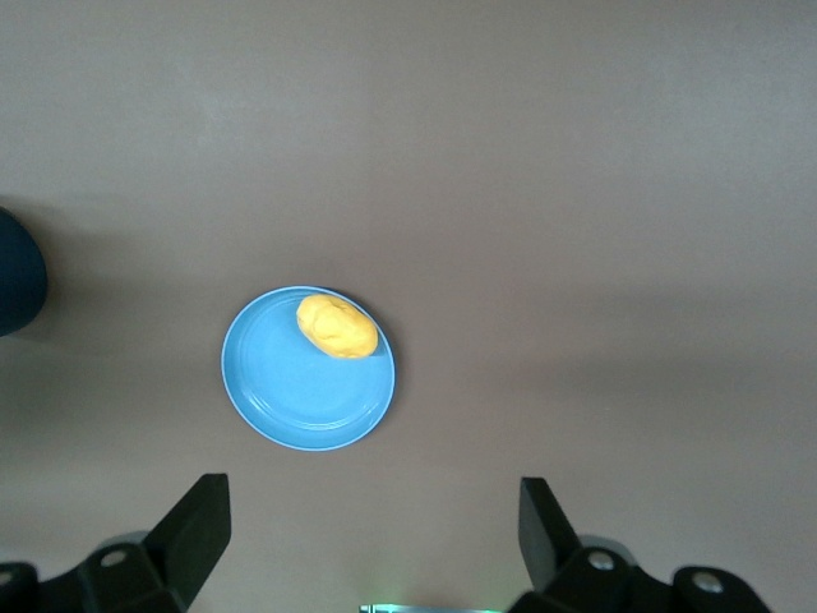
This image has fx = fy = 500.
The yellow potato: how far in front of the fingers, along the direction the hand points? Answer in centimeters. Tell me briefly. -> That'd be 34.3 centimetres.
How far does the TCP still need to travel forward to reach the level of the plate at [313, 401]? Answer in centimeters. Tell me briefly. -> 41.0 centimetres more.
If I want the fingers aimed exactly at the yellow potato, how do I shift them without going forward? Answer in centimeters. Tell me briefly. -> I'd say 6.9 centimetres left and 0.6 centimetres up.
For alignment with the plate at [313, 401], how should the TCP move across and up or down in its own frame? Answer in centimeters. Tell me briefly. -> It's 10.1 centimetres left and 9.8 centimetres down.
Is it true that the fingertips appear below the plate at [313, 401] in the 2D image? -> Yes.
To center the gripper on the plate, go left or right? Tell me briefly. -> Left.
